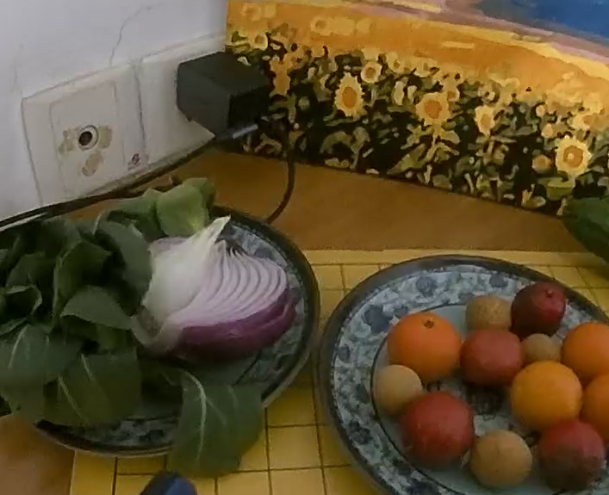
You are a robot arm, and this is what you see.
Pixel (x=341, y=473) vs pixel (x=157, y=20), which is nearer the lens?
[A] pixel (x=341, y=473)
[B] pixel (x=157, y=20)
[A] pixel (x=341, y=473)
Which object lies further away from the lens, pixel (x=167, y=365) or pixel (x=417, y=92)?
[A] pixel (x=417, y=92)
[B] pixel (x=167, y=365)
[A] pixel (x=417, y=92)
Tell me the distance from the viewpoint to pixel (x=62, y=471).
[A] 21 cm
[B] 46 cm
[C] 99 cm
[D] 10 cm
[A] 21 cm
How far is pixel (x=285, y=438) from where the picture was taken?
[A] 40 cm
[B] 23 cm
[B] 23 cm
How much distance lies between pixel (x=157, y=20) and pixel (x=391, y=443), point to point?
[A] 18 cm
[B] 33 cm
[B] 33 cm
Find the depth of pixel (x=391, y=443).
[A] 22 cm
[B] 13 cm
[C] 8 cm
[A] 22 cm
